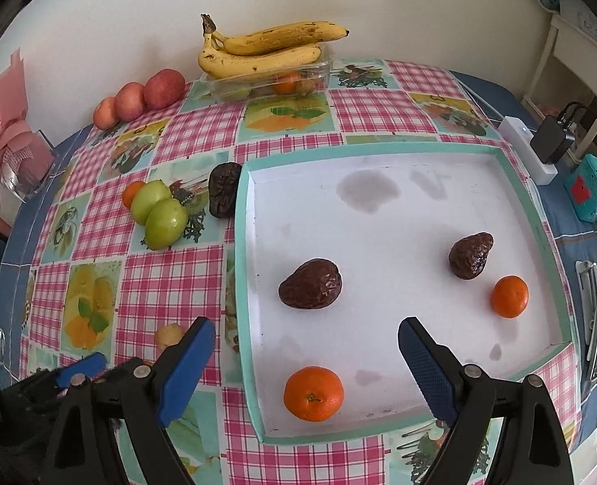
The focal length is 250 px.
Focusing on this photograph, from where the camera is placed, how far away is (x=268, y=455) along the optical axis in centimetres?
13.7

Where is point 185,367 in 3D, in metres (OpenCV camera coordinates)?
(-0.042, 0.046, 0.077)

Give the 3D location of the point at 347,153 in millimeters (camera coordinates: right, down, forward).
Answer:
(46, -85, 223)

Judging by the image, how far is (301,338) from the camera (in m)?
0.177

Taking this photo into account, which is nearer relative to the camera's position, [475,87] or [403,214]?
[403,214]

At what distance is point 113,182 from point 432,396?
1.344ft

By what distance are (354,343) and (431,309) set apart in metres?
0.068

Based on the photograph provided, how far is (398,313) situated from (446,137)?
223 mm

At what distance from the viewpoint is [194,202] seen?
24.8 centimetres

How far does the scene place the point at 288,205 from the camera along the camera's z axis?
0.747 feet

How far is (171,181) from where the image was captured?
265 millimetres

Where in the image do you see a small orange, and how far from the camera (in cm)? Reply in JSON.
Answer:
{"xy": [130, 192], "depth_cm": 23.2}

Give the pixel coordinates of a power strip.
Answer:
(526, 151)

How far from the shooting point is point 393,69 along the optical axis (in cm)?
34.3

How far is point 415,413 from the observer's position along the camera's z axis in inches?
5.56

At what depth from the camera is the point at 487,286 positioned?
174 millimetres

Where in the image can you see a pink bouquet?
(9,146)

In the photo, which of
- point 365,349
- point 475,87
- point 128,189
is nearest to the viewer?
point 365,349

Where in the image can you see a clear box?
(265, 83)

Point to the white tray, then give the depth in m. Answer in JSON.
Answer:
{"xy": [241, 257], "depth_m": 0.185}

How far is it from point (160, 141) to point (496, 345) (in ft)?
1.523

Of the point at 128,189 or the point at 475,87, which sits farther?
the point at 475,87
